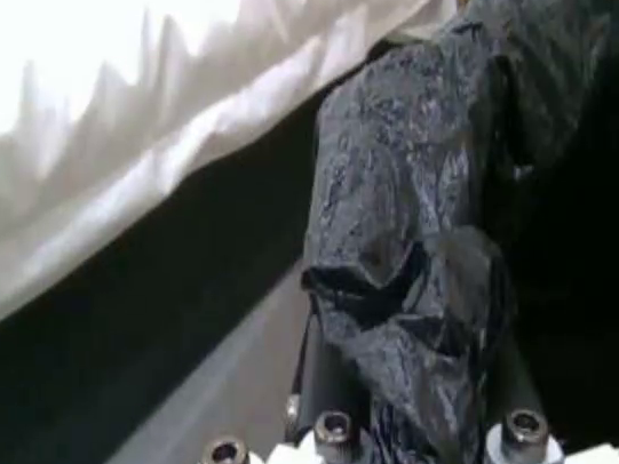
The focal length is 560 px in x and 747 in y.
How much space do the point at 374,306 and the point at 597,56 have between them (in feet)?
0.249

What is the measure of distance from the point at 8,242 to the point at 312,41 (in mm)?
304

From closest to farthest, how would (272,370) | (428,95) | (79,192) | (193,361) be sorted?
(428,95), (79,192), (193,361), (272,370)

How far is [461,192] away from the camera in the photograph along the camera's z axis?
0.110 meters

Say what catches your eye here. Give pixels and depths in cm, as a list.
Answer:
- black bag [415, 254]: 10.6 cm

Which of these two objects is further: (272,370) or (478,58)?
(272,370)

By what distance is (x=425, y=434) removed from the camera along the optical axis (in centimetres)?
8.9

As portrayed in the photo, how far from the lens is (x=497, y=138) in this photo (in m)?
0.123

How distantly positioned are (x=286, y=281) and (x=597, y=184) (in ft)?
1.394

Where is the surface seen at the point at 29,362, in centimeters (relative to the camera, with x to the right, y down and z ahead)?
(-17.2, 6.1, 35.2)

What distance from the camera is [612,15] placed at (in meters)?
0.134

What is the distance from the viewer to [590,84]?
132mm

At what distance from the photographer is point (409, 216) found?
0.358 ft

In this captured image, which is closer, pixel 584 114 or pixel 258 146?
pixel 584 114

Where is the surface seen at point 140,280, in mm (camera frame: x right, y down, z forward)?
(-122, 27, 416)

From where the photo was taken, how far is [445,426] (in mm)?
90

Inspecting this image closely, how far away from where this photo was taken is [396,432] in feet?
0.305
